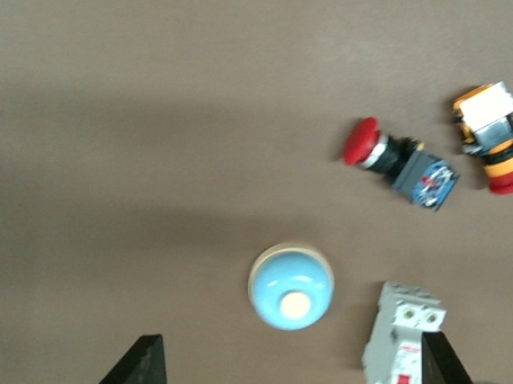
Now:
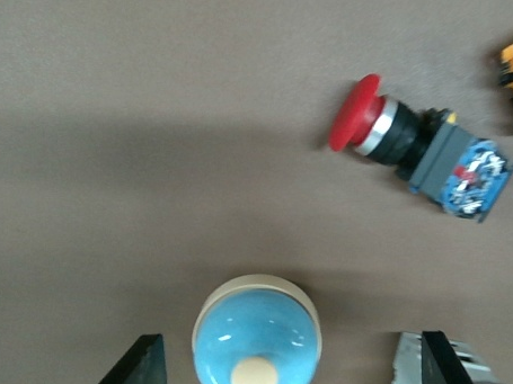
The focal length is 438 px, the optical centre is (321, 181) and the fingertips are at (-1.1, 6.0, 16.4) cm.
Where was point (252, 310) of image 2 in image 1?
[290, 266]
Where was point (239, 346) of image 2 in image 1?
[283, 288]
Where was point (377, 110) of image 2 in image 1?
[375, 140]
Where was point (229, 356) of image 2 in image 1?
[276, 294]
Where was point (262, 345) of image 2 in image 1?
[297, 287]
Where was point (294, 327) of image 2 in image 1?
[318, 276]
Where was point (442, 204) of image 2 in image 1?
[412, 200]
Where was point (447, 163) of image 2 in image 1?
[416, 174]
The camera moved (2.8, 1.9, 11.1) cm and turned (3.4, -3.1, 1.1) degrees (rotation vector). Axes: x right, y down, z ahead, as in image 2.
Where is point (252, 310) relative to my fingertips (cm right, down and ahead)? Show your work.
Match in image 1: (290, 266)
Lens distortion: small
Without the rotation = (290, 266) rotated by (-3.4, 3.1, -1.1) degrees = (315, 293)
Shift in x = 315 - 252 = 63 px
Pixels from centre = 315 - 321 = -6 px
Depth = (focal length * move right - pixels from centre * move ahead) / shift = (438 * 2.8 - (-6) * 11.1) / 63 = (1226.4 - (-66.6)) / 63 = 1293 / 63 = 20.5 cm
Right of the camera = (x - centre x) * depth / focal length = (252 - 321) * 20.5 / 438 = -3.2 cm
Down from the camera = (y - centre y) * depth / focal length = (310 - 181) * 20.5 / 438 = 6.0 cm
From the fingertips = (right, down, depth) - fingertips = (-3.2, 6.0, 20.5) - (-1.1, 6.0, 16.4) = (-2.1, 0.0, 4.1) cm
Between the fingers? no
